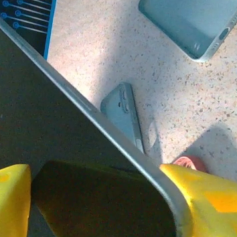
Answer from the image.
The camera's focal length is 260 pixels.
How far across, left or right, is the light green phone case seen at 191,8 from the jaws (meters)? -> right by 0.107
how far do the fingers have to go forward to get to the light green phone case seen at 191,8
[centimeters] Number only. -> 22.6
